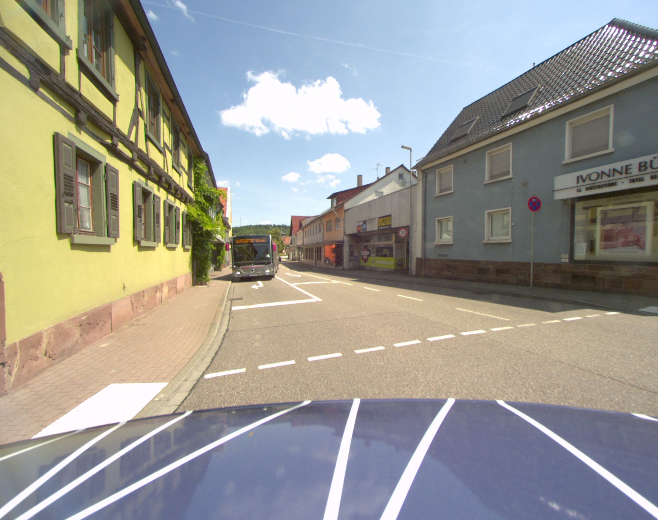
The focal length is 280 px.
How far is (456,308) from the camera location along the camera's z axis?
7.85m

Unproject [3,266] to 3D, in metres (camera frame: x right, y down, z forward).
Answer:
(-3.53, 0.08, 3.47)

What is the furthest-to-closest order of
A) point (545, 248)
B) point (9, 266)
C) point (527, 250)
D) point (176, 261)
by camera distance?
point (176, 261), point (527, 250), point (545, 248), point (9, 266)

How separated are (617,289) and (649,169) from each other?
3.47m

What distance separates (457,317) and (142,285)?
818 centimetres

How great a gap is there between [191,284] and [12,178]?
454 inches

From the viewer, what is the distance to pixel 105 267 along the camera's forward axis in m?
5.86

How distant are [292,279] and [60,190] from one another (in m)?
15.5

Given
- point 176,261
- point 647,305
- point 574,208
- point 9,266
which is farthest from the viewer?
point 176,261

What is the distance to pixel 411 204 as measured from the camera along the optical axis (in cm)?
1715

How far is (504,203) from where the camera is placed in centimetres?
1115

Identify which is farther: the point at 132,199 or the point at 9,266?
the point at 132,199

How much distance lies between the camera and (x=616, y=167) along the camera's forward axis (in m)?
7.15

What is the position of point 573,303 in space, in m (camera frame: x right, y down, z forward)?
(7.02, 1.26, 7.28)

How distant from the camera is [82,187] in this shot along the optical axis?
214 inches

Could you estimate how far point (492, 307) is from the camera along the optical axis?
7664 millimetres

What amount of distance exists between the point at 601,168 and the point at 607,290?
382 centimetres

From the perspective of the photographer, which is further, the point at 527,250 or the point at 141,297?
the point at 527,250

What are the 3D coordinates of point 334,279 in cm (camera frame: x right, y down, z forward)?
(53, 135, 1970)

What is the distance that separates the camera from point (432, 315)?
7026 mm

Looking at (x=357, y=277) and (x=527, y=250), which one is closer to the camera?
(x=527, y=250)

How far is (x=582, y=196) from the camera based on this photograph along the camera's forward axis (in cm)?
794

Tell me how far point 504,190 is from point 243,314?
36.9ft
